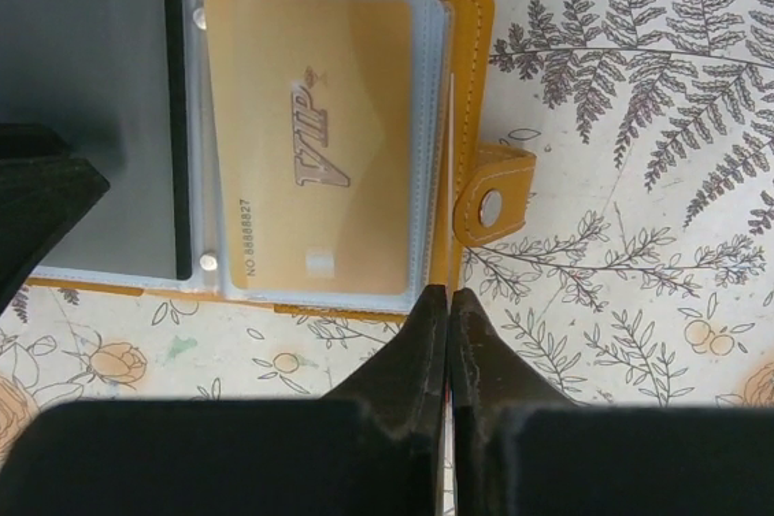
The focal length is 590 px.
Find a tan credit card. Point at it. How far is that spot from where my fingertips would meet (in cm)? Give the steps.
Where the fingertips would meet: pixel (450, 301), depth ≈ 14.9 cm
Tan credit card: pixel (308, 51), depth ≈ 15.7 cm
Ahead = object depth - fingertip depth = 15.7 - 14.9 = 0.8 cm
Right of the fingertips ≈ -3.8 cm
Down from the fingertips ≈ -6.5 cm
Distance = √(ahead² + right² + down²) = √(0.8² + (-3.8)² + (-6.5)²) = 7.6 cm
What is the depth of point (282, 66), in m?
0.158
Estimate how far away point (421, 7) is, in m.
0.155
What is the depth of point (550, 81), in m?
0.172
